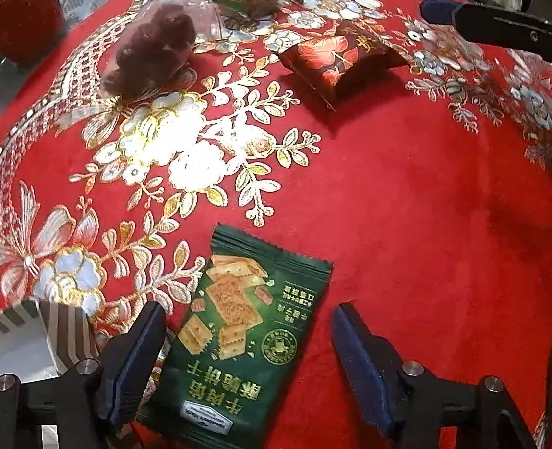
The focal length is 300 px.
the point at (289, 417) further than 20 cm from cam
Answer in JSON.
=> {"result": false}
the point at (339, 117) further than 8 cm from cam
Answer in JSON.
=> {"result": true}
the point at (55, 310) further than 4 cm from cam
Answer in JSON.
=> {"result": true}
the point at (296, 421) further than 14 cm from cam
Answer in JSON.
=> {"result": false}
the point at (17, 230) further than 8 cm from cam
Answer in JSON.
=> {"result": true}
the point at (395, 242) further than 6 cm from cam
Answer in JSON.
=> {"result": true}
